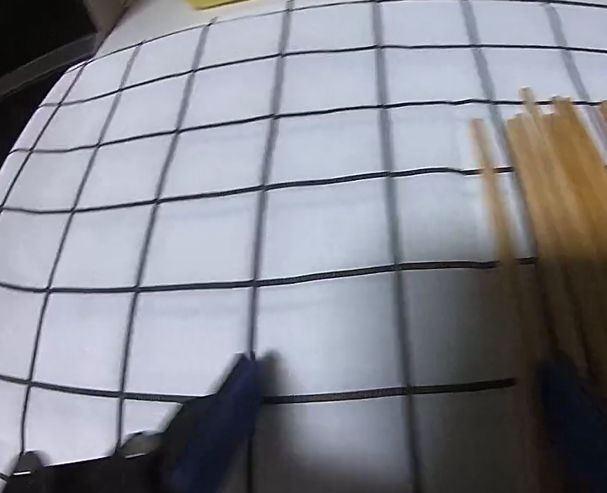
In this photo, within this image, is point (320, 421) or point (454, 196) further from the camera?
point (454, 196)

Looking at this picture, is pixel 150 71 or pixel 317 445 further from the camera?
pixel 150 71

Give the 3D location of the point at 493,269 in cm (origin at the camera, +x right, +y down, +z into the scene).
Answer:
(5.9, 0.8, 12.6)

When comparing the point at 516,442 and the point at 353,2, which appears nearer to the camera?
the point at 516,442

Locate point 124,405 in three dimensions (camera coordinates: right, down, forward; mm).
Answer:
(-63, 52, 130)

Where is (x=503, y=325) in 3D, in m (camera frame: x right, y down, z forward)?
(0.059, 0.024, 0.117)

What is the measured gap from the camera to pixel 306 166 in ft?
0.536

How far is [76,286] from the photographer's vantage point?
0.518 feet

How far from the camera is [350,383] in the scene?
0.392 ft

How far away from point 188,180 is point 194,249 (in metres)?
0.034

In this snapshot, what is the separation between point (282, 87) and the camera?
0.188 meters

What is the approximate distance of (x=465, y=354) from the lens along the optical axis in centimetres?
11.5

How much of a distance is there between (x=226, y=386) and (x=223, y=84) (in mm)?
148

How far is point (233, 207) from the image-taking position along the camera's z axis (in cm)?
16.1

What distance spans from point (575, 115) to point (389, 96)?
81mm

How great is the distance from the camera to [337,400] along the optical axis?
0.386 ft

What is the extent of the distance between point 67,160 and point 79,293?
0.080m

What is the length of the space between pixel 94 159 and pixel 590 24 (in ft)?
0.876

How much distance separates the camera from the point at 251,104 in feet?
0.613

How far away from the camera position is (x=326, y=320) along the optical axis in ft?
0.429

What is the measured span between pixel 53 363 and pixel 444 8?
0.242m

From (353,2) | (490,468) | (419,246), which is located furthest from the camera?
(353,2)

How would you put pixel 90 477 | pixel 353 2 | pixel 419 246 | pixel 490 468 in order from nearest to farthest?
1. pixel 90 477
2. pixel 490 468
3. pixel 419 246
4. pixel 353 2
